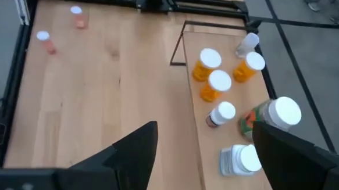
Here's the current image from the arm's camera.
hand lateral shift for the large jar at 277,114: Right 14.0 cm
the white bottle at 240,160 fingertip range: 22.4 cm
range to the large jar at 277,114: 31.0 cm
